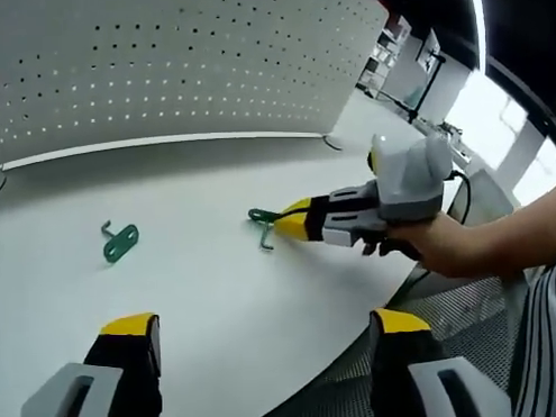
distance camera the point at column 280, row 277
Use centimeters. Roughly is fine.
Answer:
25 centimeters
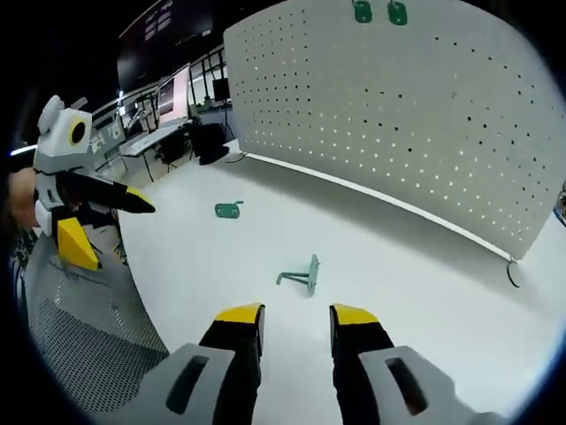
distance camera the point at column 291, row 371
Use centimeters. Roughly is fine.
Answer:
12 centimeters
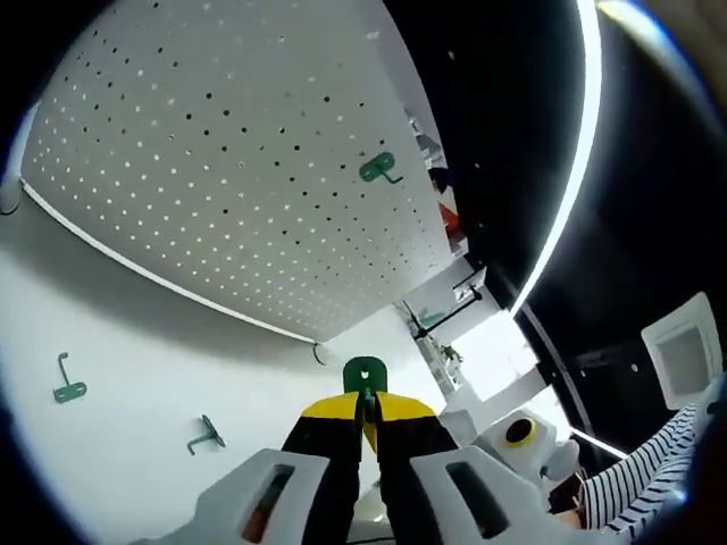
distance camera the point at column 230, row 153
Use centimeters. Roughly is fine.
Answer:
18 centimeters
